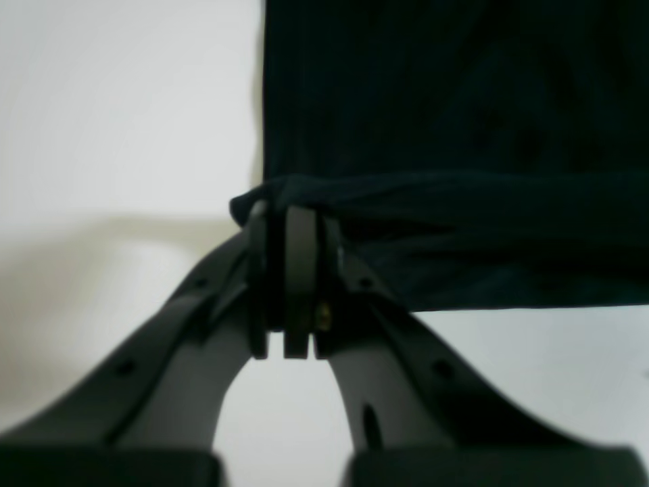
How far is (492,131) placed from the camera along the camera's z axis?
0.182m

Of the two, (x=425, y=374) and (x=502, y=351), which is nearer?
(x=425, y=374)

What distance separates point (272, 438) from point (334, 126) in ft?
0.540

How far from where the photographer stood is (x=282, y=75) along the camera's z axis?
180 millimetres

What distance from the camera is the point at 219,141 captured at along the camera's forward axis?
0.634ft

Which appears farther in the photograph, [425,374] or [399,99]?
[399,99]

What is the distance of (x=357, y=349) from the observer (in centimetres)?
8.5

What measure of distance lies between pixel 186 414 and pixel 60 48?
0.231m

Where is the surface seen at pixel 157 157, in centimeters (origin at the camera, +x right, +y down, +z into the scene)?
(-9.2, -4.7, 19.5)

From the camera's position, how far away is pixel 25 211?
0.198m

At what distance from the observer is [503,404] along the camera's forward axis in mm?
59

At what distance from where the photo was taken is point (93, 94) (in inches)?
7.72

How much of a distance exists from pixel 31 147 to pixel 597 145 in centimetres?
29.8

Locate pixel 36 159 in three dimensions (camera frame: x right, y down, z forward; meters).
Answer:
(-0.167, -0.049, 0.198)

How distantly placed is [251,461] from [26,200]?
0.197 meters

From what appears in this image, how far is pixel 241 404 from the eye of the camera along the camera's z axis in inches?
7.66

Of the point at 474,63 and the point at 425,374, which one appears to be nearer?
the point at 425,374

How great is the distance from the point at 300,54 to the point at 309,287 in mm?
134

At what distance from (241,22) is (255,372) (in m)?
0.187

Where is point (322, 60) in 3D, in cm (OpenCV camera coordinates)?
(-0.1, -8.9, 18.0)

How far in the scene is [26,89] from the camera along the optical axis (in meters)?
0.197
